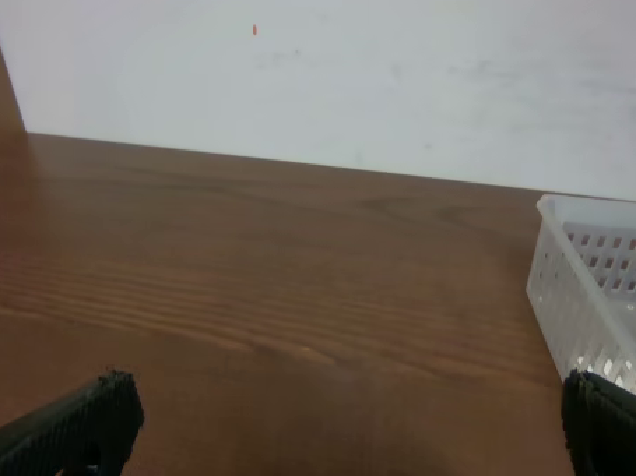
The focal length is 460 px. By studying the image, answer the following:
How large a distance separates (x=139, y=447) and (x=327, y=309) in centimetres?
16.7

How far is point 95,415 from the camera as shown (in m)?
0.08

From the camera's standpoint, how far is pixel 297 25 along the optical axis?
544mm

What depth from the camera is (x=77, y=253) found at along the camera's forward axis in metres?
0.43

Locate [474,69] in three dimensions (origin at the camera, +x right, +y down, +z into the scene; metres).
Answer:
(0.186, -0.201, 0.526)

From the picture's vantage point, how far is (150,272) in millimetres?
409

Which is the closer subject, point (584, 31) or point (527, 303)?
point (527, 303)

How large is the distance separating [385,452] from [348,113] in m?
0.43

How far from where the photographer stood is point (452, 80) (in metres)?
0.54

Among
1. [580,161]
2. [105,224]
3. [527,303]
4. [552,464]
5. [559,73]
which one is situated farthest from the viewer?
[580,161]

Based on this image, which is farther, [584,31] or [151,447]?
[584,31]

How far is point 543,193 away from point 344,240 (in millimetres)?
303

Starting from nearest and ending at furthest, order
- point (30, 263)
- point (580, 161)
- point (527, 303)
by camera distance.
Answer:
point (527, 303) < point (30, 263) < point (580, 161)

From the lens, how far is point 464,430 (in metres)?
0.28

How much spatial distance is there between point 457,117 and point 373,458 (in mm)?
434

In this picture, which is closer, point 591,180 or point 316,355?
point 316,355

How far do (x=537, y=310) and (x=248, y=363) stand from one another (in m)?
0.24

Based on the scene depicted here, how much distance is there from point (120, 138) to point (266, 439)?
543 mm

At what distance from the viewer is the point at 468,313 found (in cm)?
37.6

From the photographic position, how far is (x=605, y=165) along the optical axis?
21.87 inches

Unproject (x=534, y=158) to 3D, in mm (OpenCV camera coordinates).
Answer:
(281, -103, 569)

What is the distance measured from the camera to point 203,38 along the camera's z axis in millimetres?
575

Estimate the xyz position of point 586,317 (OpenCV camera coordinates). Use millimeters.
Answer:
(170, 51, 276)
